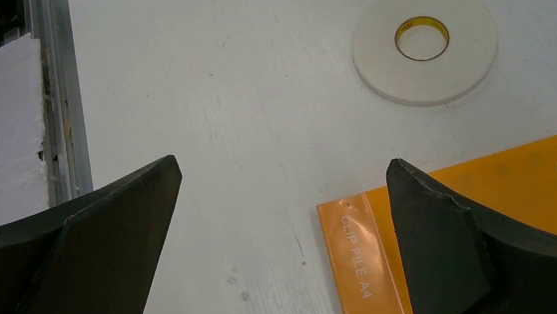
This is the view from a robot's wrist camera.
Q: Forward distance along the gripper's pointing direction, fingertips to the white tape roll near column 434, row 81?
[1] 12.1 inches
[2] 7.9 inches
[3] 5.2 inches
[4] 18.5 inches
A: [3] 5.2 inches
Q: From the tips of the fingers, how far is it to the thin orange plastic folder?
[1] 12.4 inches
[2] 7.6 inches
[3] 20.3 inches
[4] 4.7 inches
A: [2] 7.6 inches
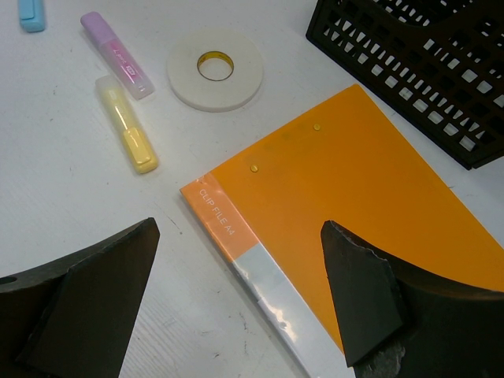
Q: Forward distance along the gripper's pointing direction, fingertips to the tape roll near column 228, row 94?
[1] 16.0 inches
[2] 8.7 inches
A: [2] 8.7 inches
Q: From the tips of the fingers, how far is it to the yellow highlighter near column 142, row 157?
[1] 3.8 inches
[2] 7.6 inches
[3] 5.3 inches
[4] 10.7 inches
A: [2] 7.6 inches
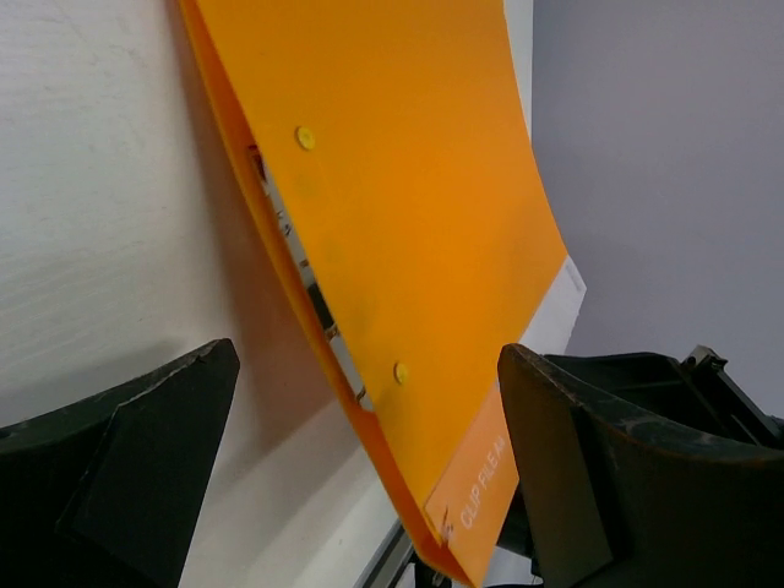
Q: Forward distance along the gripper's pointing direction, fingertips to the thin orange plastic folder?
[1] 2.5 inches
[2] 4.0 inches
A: [2] 4.0 inches
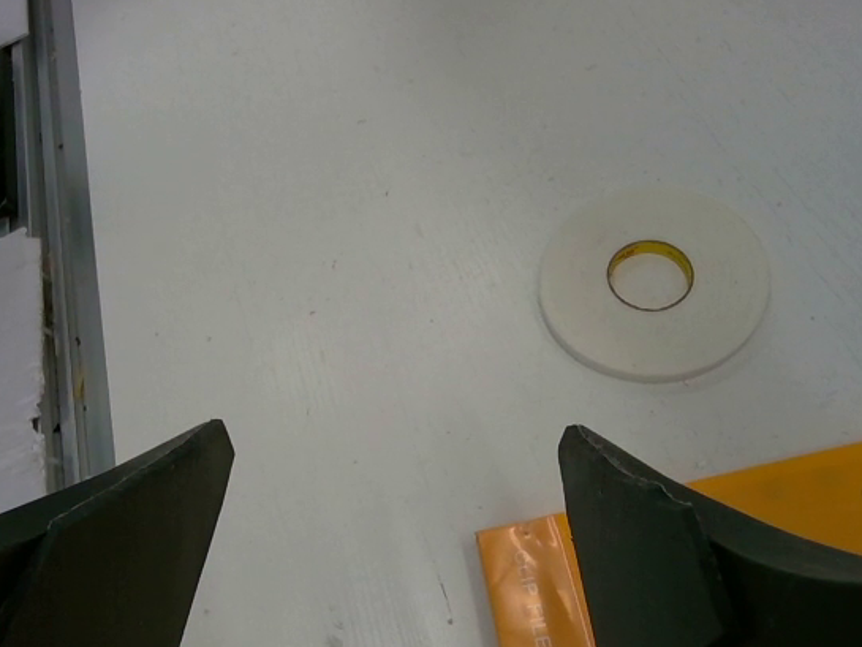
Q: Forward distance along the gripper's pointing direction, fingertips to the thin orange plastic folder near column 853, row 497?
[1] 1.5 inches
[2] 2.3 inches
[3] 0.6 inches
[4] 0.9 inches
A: [1] 1.5 inches
